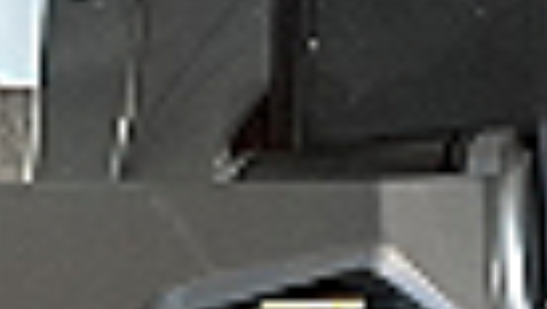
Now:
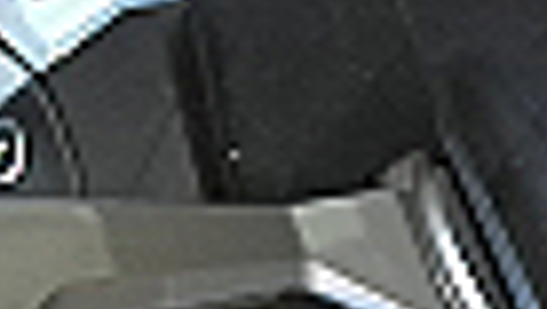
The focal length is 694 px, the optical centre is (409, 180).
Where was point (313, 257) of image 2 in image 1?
[387, 241]
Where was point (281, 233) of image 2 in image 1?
[365, 211]
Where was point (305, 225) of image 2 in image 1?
[388, 205]
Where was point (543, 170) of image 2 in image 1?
out of view
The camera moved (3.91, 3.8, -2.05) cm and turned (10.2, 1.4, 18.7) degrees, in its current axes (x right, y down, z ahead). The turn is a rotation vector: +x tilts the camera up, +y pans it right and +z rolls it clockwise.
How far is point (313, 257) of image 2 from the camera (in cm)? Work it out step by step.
Match in image 1: (387, 241)
Lens distortion: small
Without the rotation = (387, 241) rotated by (-10.2, -1.4, -18.7) degrees = (411, 374)
Shift in y = 374 - 257 = 117 px
Pixels from centre = 374 - 180 = 194 px
Depth = (focal length * move down - pixels from centre * move ahead) / shift = (694 * 3.8 - 194 * (-2.05)) / 117 = (2637.2 - (-397.7)) / 117 = 3034.9 / 117 = 25.9 cm
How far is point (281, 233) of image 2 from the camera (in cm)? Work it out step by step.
Match in image 1: (365, 211)
Lens distortion: small
Without the rotation = (365, 211) rotated by (-10.2, -1.4, -18.7) degrees = (380, 351)
Shift in y = 351 - 233 = 118 px
Pixels from centre = 351 - 180 = 171 px
Depth = (focal length * move down - pixels from centre * move ahead) / shift = (694 * 3.8 - 171 * (-2.05)) / 118 = (2637.2 - (-350.55)) / 118 = 2987.75 / 118 = 25.3 cm
